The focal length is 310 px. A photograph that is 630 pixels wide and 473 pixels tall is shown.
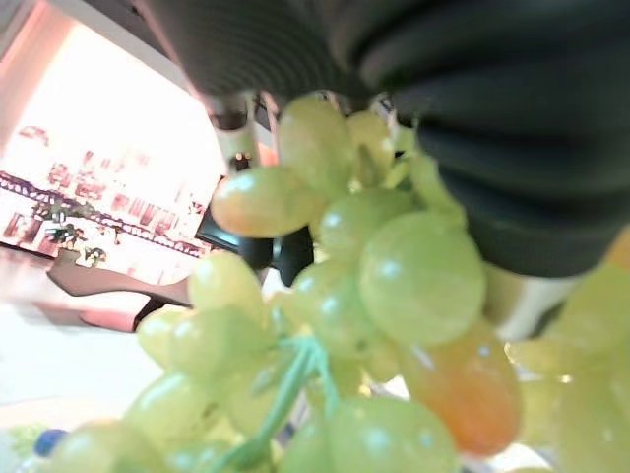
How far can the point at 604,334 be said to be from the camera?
6.8 centimetres

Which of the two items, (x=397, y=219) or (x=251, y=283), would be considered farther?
(x=251, y=283)

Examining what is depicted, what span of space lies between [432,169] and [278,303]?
52 mm

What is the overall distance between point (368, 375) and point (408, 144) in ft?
0.20

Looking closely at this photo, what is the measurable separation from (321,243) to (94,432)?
0.07m

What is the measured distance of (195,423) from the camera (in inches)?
2.85

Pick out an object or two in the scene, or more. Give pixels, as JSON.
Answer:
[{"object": "grapes", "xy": [394, 267]}]

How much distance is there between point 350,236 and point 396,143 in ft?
0.12

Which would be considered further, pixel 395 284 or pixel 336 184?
pixel 336 184

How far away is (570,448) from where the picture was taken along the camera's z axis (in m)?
0.07

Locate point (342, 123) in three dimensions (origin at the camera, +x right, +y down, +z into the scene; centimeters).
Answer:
(0.5, -3.2, 7.4)

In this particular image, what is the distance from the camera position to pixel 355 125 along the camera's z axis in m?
0.08

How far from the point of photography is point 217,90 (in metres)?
0.07

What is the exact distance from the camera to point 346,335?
0.209ft

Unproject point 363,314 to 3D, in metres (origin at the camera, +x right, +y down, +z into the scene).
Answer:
(0.009, 0.012, 0.063)

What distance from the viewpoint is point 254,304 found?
0.08 m

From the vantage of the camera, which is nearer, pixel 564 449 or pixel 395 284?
pixel 395 284

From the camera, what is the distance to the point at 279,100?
70 millimetres
